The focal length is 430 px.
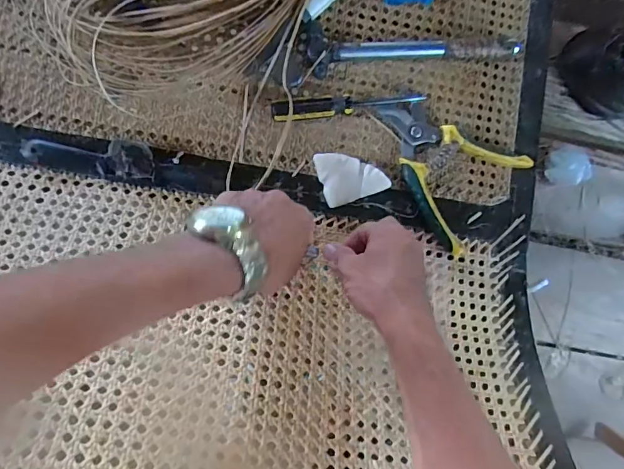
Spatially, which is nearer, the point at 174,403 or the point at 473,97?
the point at 174,403

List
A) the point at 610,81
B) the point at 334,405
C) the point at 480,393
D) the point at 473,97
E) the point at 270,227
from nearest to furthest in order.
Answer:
the point at 270,227 → the point at 334,405 → the point at 480,393 → the point at 473,97 → the point at 610,81

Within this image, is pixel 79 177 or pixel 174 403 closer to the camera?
pixel 174 403

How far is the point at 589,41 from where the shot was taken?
1.252 metres

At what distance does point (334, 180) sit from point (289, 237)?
0.141 meters

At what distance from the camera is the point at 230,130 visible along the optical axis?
0.461 meters

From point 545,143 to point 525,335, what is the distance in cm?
101.6

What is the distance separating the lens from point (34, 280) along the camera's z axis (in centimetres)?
22.2

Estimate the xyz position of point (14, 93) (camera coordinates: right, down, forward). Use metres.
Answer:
(-0.307, -0.146, 0.440)

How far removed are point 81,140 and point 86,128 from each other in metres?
0.014

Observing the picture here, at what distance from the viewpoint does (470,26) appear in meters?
0.497

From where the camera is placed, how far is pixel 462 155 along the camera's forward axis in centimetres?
49.2

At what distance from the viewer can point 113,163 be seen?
43.9cm

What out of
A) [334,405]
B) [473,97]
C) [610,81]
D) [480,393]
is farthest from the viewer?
[610,81]

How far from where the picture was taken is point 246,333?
0.390 meters

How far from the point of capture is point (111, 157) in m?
0.437

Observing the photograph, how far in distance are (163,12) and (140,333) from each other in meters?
0.317

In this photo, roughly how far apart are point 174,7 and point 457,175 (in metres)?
0.350

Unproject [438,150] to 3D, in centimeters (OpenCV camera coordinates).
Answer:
(14.1, -9.4, 47.7)

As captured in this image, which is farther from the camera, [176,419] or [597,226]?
[597,226]

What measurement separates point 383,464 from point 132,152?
372 mm

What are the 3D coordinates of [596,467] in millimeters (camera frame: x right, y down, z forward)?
(891, 730, 1338)

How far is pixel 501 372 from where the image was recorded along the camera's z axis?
429 mm
